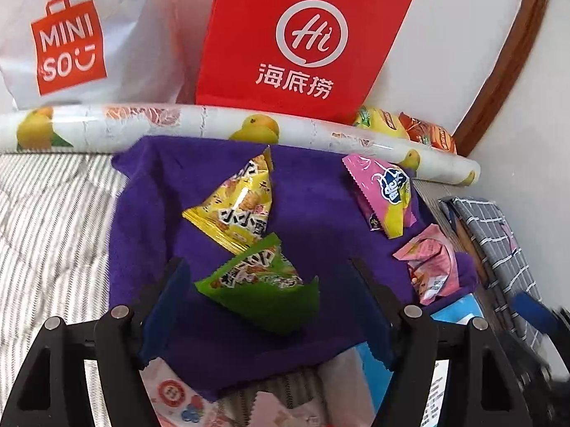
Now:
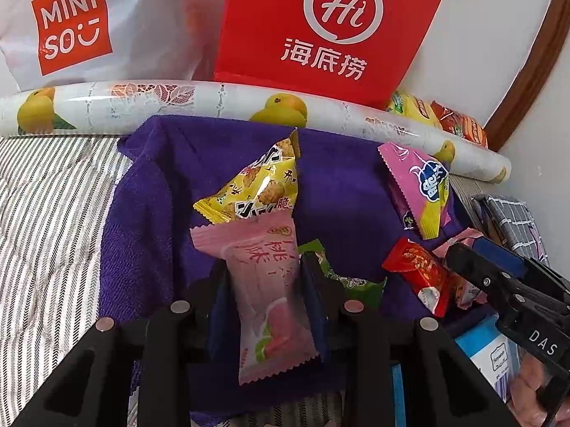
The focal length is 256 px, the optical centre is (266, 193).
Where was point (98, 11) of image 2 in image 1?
[94, 38]
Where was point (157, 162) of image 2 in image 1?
[152, 177]
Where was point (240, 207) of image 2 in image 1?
[223, 213]
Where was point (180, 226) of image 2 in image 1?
[171, 231]
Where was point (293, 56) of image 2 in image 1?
[267, 80]
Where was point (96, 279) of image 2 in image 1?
[100, 279]
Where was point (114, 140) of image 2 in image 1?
[107, 158]
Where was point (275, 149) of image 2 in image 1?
[251, 164]
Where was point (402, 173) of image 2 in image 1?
[365, 181]
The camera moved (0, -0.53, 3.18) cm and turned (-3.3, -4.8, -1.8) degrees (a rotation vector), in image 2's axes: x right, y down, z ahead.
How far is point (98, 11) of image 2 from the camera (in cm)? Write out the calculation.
In image 1: (94, 38)
Lens distortion: too large to triangulate
Estimated depth ≈ 14.1 cm
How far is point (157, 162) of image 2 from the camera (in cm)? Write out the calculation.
In image 1: (152, 177)
Lens distortion: too large to triangulate
Estimated depth ≈ 16.5 cm
